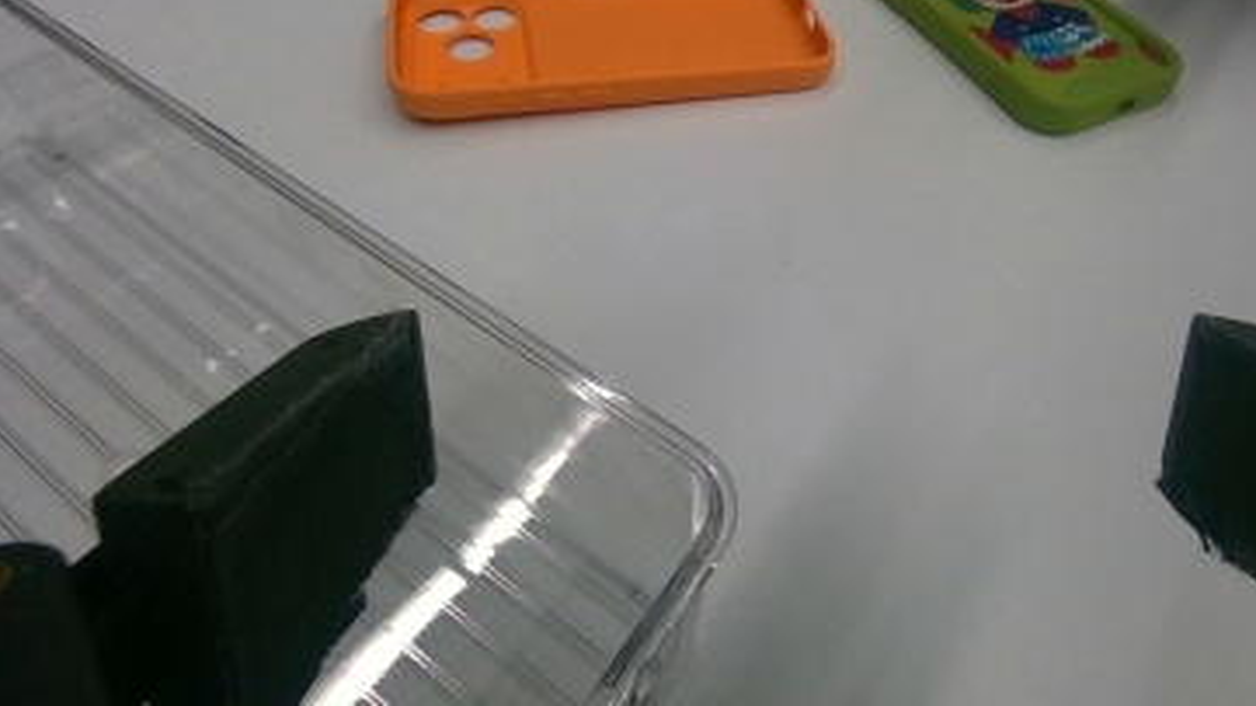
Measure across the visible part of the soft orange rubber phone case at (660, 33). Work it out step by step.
Physical size ≈ 15.7 cm
Opposite edges: (393, 47), (824, 26)
Size in pixels = √((824 - 393)² + (47 - 26)²) = 432 px
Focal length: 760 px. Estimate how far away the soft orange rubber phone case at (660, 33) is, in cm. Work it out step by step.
Depth = focal length · physical size / size in pixels = 760 · 15.7 / 432 = 27.6 cm
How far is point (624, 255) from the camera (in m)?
0.219
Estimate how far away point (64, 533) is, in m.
0.160
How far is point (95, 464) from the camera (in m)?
0.170
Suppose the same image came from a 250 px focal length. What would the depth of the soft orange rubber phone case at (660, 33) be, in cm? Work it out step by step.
Depth = focal length · physical size / size in pixels = 250 · 15.7 / 432 = 9.1 cm
